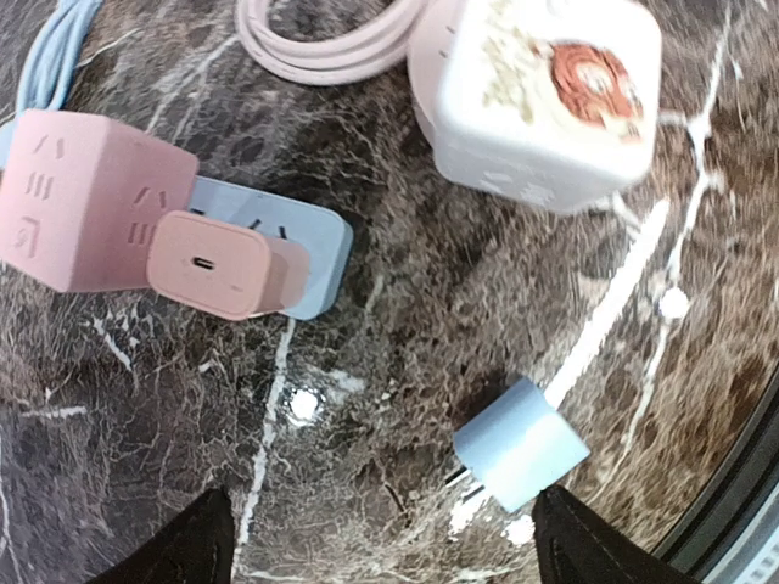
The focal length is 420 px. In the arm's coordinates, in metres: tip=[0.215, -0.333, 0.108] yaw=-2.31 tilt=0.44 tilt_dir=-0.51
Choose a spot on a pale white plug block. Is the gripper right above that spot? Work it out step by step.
Pale white plug block: at (544, 118)
Where the gripper would land: (408, 416)
Gap right in the picture ~ 0.038 m
Gap up in the picture ~ 0.093 m
Picture right, in the arm's axes = (cos(yaw), sin(yaw)) = (cos(-2.31), sin(-2.31)) = (-0.674, -0.739)
Picture up, in the arm's axes = (-sin(yaw), cos(yaw)) = (0.739, -0.674)
Move = gap right * picture right + gap up * picture up = 0.038 * (-0.674, -0.739) + 0.093 * (0.739, -0.674) = (0.043, -0.091) m
Target = tip + move = (0.215, -0.333) + (0.043, -0.091) = (0.258, -0.424) m
Length of the move = sqrt(0.043**2 + (-0.091)**2) = 0.101 m
Lined up (within 0.02 m)? 0.101 >= 0.02, so no
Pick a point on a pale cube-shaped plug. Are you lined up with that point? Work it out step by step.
Pale cube-shaped plug: at (90, 183)
Where the gripper would land: (408, 416)
Gap right in the picture ~ -0.091 m
Gap up in the picture ~ 0.090 m
Picture right, in the arm's axes = (cos(yaw), sin(yaw)) = (cos(-2.31), sin(-2.31)) = (-0.674, -0.739)
Picture up, in the arm's axes = (-sin(yaw), cos(yaw)) = (0.739, -0.674)
Move = gap right * picture right + gap up * picture up = -0.091 * (-0.674, -0.739) + 0.090 * (0.739, -0.674) = (0.128, 0.007) m
Target = tip + move = (0.215, -0.333) + (0.128, 0.007) = (0.343, -0.326) m
Length of the move = sqrt(0.128**2 + 0.007**2) = 0.128 m
Lined up (within 0.02 m)? 0.128 >= 0.02, so no
